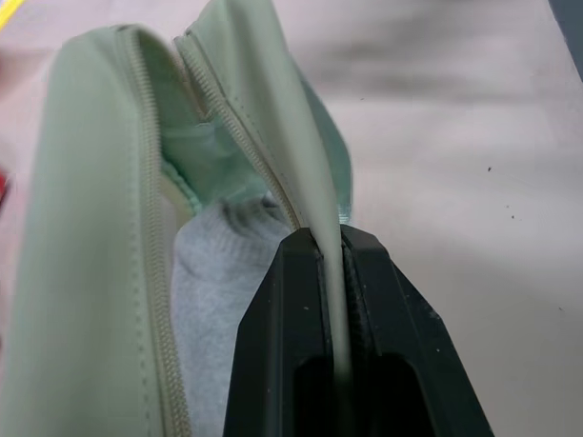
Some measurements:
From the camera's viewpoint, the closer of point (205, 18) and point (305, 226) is point (305, 226).
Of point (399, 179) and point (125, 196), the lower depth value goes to point (125, 196).
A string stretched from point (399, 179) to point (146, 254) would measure 19.3 cm.
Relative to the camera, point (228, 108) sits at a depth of 10.3 cm.
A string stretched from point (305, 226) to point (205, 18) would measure 7.2 cm.
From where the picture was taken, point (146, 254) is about 8.5 cm away.
